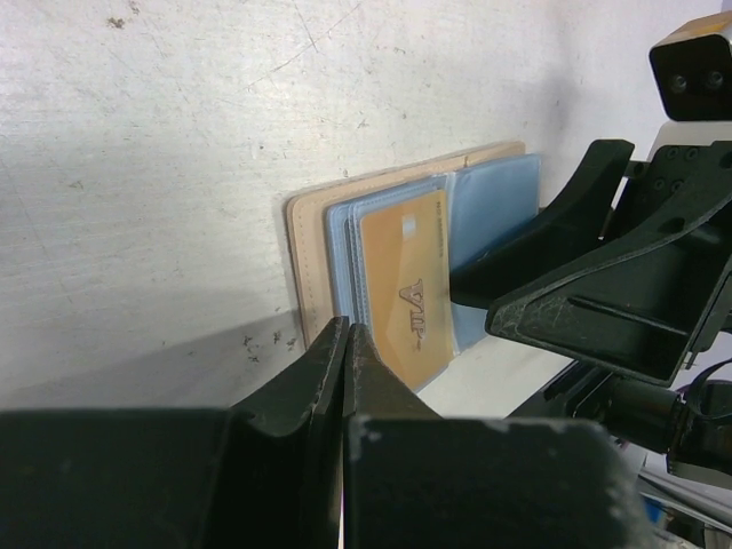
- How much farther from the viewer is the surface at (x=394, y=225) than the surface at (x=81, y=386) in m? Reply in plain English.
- Looks like 0.060 metres.
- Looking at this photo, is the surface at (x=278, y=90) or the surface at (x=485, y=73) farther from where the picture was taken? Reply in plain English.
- the surface at (x=485, y=73)
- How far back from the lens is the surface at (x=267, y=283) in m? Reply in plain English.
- The camera is 0.152 metres from the surface at (x=267, y=283).
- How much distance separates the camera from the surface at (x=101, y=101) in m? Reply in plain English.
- 0.109 metres from the camera.
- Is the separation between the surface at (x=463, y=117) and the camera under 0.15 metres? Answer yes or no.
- no
